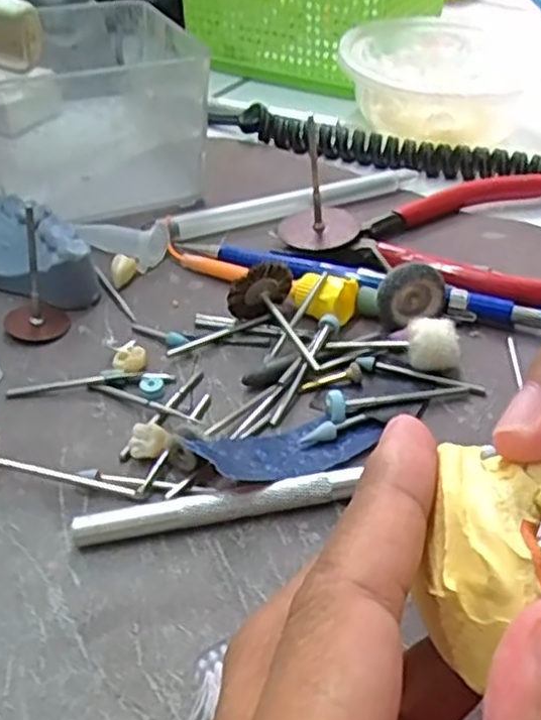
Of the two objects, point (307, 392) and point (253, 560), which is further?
point (307, 392)

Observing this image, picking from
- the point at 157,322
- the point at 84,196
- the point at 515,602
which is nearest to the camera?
the point at 515,602

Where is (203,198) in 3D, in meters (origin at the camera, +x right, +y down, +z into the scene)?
(-0.029, -0.071, 0.332)

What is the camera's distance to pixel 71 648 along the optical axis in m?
0.170

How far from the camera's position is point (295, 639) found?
0.326ft

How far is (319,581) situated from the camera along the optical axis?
10.5 cm

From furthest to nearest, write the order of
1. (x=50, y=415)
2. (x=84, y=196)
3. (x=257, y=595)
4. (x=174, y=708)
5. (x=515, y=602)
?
1. (x=84, y=196)
2. (x=50, y=415)
3. (x=257, y=595)
4. (x=174, y=708)
5. (x=515, y=602)

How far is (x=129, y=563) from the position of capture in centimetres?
18.8

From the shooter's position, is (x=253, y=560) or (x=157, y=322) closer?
(x=253, y=560)

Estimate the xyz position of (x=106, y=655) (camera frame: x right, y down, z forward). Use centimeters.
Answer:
(-3.7, 6.7, 16.8)

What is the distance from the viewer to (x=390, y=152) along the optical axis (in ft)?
1.167

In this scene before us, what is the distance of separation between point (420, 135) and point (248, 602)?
9.88 inches

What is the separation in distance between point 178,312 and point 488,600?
0.590 ft

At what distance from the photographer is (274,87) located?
0.438 m

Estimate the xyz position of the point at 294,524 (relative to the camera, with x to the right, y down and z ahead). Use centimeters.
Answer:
(0.6, 4.4, 19.6)

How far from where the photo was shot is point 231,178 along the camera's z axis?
349mm

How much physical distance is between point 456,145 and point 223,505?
230mm

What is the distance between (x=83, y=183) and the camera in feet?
1.100

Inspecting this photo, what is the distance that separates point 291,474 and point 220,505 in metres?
0.022

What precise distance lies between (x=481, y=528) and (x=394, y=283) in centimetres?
14.1

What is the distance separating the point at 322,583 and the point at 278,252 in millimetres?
194

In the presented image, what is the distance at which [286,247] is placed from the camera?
0.285 metres

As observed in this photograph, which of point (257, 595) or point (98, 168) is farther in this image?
point (98, 168)
